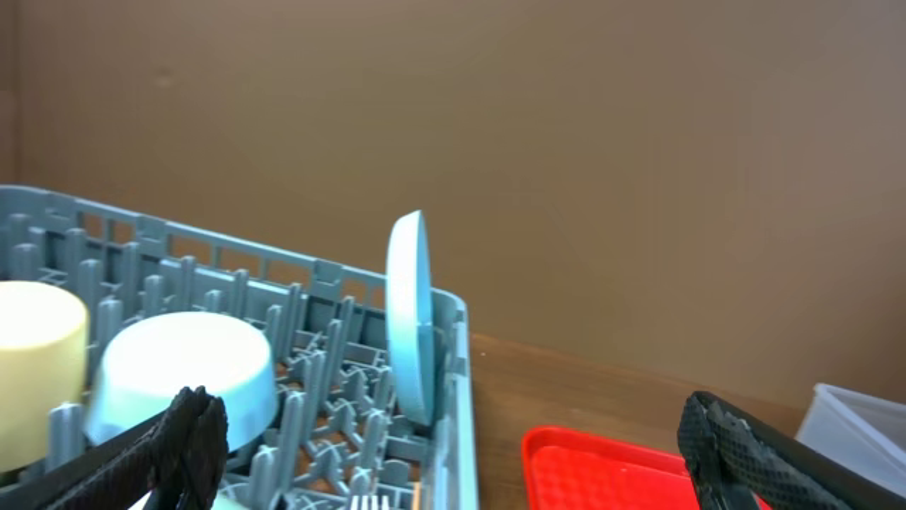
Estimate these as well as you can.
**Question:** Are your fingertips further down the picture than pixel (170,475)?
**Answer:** no

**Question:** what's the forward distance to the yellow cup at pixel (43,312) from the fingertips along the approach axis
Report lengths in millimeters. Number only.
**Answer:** 138

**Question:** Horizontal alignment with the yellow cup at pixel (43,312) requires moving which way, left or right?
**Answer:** left

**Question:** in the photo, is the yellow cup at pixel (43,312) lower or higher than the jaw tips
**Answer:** higher

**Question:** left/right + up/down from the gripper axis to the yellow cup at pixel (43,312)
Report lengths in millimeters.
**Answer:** 223 left, 65 down

